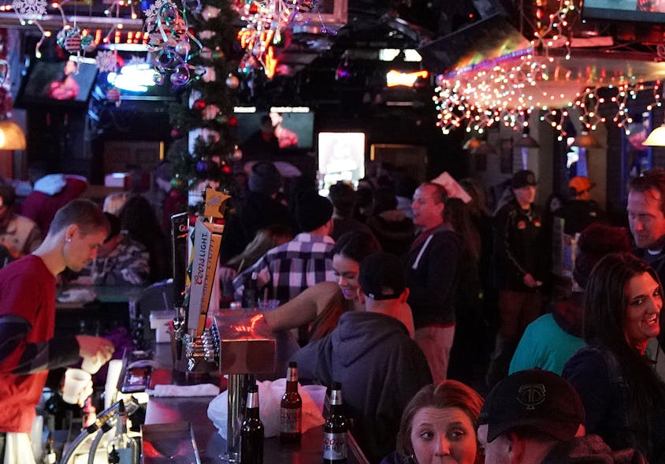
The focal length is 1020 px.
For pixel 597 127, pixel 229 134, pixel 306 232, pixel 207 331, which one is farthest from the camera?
pixel 597 127

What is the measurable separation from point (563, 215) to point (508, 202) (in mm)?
1912

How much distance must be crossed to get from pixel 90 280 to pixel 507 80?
158 inches

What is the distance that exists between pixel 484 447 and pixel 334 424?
1.06 meters

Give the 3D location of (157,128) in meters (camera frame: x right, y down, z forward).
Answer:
(-3.04, -1.80, 18.13)

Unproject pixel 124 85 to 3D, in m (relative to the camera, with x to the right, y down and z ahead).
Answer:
(-2.54, -1.80, 12.82)

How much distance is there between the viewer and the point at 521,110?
1258 centimetres

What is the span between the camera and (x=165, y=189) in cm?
1136

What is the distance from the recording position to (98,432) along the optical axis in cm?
335

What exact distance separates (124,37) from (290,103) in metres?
8.67

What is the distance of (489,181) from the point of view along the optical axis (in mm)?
18556

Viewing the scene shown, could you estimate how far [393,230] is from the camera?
8.84 metres

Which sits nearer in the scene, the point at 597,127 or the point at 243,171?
the point at 243,171

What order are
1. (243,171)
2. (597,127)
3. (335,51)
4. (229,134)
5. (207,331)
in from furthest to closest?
(335,51) > (597,127) > (243,171) > (229,134) > (207,331)

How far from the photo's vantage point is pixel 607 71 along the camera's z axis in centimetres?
843

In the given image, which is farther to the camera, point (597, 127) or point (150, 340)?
point (597, 127)

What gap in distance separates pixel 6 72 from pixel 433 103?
1302cm

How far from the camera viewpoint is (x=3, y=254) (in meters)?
8.07

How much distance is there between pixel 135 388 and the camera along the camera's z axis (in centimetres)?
398

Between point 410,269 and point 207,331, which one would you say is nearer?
point 207,331

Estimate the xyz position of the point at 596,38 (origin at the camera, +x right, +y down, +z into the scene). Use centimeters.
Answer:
(198, -145, 752)

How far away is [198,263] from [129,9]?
8.00m

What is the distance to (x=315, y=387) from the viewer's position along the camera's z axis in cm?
359
